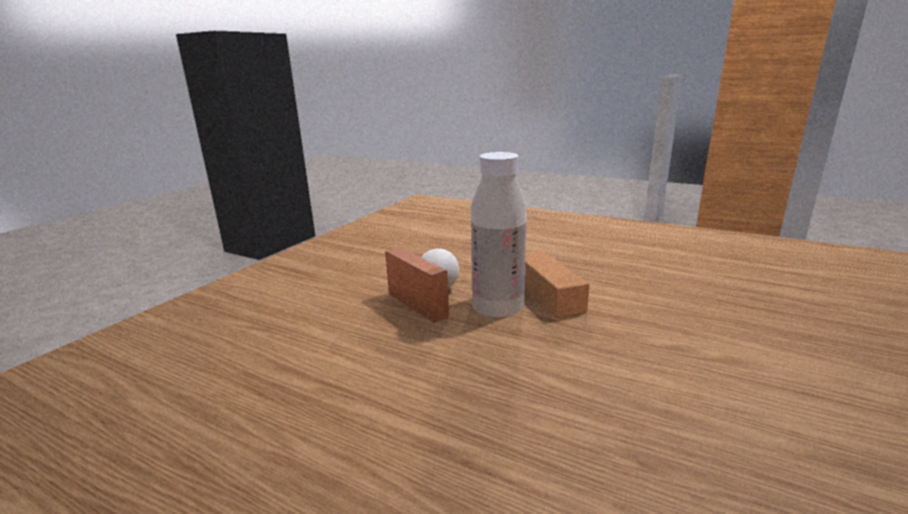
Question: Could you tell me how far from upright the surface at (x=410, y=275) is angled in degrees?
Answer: 0

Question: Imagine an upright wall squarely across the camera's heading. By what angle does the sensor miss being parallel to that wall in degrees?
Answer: 22

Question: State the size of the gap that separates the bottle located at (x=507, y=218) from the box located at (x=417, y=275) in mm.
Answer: 25

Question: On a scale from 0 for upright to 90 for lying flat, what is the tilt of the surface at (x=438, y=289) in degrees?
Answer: 0

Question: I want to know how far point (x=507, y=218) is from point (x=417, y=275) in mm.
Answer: 89

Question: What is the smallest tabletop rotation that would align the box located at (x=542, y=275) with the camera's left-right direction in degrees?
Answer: 73

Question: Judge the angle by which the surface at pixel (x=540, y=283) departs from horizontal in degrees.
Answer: 89

